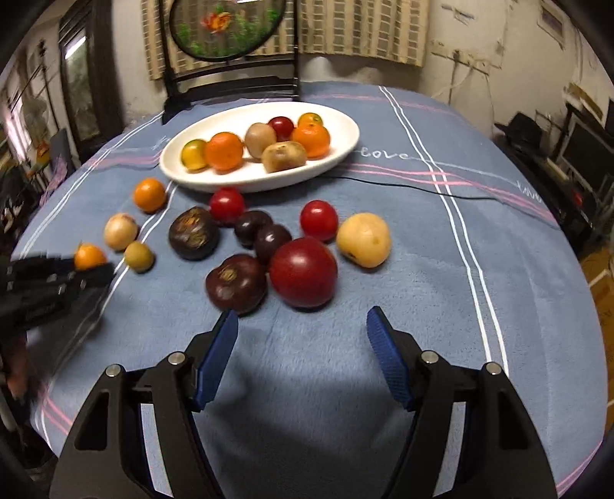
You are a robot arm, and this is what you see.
Measure the width of the tan round fruit near x=363, y=238 from the image.
1) 3.8 cm 2) 2.7 cm
1
What's the z-distance of the white dish near x=342, y=132 from the camera?
1) 42.7 cm 2) 65.5 cm 3) 27.9 cm 4) 18.2 cm
3
Please tell me the depth of the dark purple fruit near x=252, y=220 as seen from the camera.
1) 10.4 cm 2) 17.3 cm
2
